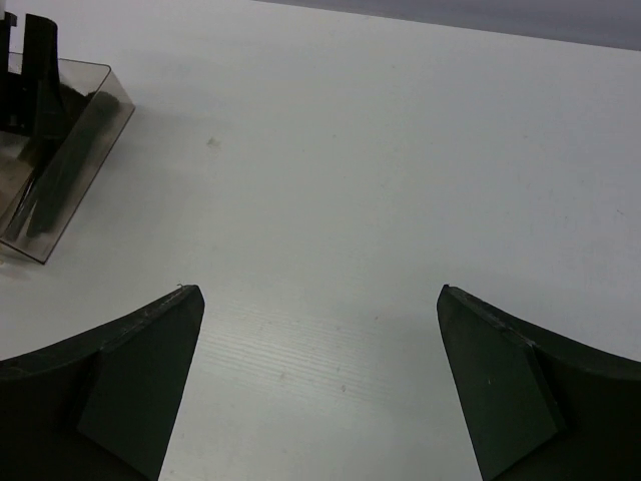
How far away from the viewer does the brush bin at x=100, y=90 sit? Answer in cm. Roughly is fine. 43
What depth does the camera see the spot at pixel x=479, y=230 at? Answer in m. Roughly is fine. 0.38
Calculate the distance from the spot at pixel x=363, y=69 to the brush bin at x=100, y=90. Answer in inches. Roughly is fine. 12
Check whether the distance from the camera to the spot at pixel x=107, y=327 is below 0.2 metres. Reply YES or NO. YES
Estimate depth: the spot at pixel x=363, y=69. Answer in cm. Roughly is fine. 49
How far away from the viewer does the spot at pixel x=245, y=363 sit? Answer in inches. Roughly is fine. 14
